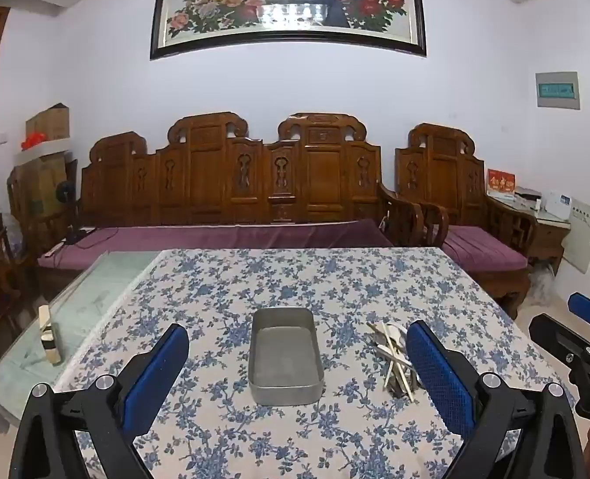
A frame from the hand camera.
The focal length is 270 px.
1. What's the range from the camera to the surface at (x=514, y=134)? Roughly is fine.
It's about 1.4 metres away.
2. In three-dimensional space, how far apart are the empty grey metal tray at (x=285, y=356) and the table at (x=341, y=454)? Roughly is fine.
Estimated: 0.2 metres.
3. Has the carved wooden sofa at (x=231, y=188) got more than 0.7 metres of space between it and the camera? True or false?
true
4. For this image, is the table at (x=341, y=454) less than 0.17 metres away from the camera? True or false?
false
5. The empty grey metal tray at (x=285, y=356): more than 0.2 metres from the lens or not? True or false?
true
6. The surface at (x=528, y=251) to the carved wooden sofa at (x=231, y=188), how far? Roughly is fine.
Straight line: 1.8 metres.
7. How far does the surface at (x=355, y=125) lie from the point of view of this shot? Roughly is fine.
Maybe 1.5 metres.
